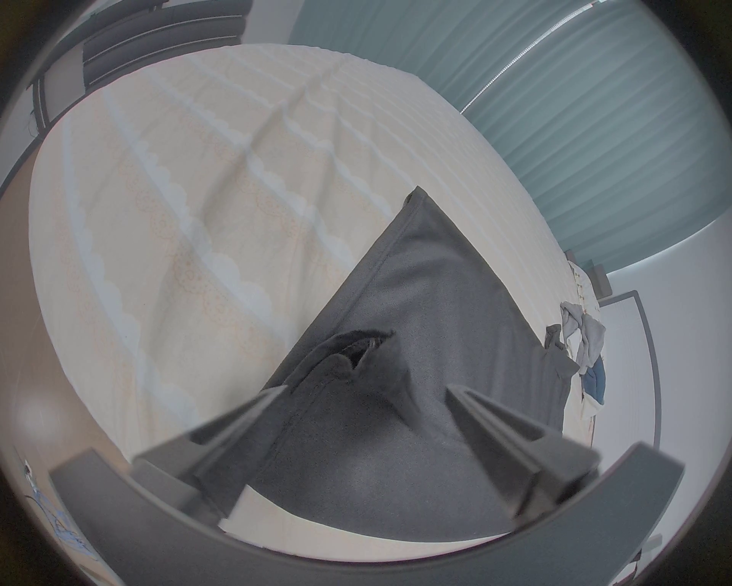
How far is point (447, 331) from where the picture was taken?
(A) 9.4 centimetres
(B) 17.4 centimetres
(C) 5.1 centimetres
B
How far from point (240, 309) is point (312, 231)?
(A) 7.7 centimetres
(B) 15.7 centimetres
A
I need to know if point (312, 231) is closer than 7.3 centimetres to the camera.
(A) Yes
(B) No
B
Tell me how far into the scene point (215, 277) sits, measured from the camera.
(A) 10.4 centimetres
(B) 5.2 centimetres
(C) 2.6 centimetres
A
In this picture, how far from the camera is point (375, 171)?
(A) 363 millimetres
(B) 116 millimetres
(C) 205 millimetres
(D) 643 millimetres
C
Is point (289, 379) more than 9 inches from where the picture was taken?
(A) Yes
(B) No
B
